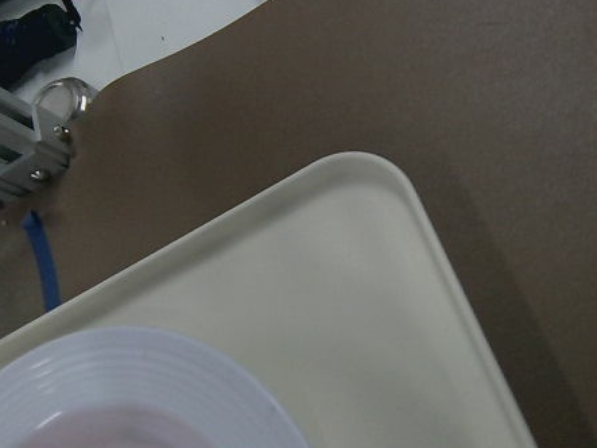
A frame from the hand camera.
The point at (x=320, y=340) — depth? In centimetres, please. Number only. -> 25.7
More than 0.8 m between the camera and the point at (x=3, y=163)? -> No.
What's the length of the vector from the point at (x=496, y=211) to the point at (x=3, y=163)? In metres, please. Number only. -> 0.250
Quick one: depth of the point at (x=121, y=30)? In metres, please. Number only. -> 0.535
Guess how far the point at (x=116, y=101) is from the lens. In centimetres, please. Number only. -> 34.7
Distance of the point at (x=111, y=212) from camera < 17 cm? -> No.
